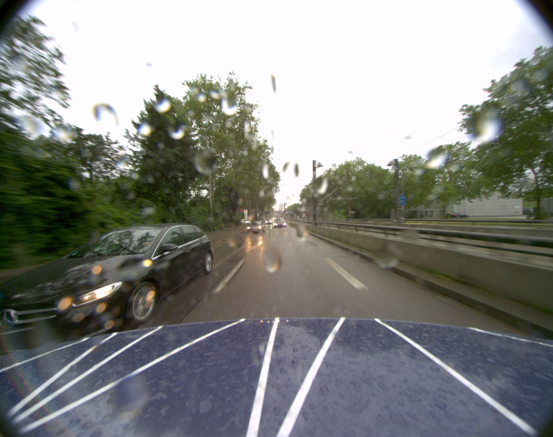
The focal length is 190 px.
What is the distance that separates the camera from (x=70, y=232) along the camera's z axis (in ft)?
26.6

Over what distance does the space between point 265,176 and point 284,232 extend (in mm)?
19243

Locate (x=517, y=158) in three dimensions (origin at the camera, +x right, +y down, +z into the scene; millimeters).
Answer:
(31133, -8075, 25150)

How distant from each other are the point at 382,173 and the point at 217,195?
52.8 m

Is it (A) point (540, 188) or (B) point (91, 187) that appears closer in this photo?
(B) point (91, 187)

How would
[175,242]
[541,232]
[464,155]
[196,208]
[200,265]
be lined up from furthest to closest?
[464,155]
[196,208]
[541,232]
[200,265]
[175,242]

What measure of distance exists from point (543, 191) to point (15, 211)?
56870 mm

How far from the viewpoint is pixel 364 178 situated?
57836 millimetres

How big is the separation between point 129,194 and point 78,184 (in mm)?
5626

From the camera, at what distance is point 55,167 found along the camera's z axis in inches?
293

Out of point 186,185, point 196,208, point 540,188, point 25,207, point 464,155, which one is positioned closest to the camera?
point 25,207

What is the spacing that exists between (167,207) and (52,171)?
8.16 metres

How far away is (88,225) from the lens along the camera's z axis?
28.9 feet

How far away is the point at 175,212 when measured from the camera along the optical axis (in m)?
16.7

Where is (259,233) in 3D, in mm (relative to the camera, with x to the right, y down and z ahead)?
(-1935, 1431, 21403)

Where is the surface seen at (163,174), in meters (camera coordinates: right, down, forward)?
(-8.41, -3.38, 14.35)

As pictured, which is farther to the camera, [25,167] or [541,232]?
[541,232]

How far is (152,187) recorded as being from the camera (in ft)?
47.5

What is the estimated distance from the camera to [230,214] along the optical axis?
35059 mm

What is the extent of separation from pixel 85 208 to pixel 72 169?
167 cm

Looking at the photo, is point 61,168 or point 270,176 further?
point 270,176

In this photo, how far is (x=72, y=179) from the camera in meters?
8.06

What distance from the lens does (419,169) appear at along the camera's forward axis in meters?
47.8
